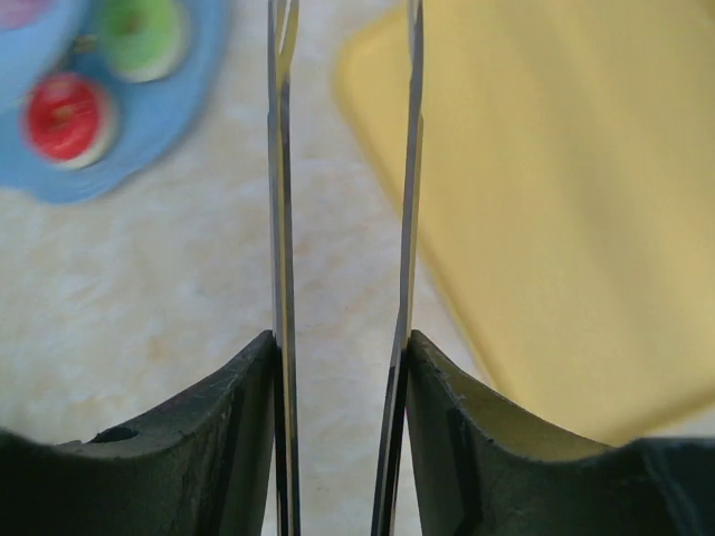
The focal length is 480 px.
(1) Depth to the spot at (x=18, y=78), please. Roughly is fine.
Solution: I'd say 27 cm.
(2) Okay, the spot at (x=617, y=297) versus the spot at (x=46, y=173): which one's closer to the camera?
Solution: The spot at (x=617, y=297), by the look of it.
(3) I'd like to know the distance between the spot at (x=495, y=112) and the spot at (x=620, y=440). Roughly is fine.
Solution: About 22 cm apart.
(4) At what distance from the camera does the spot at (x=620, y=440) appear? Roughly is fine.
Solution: 29 cm.
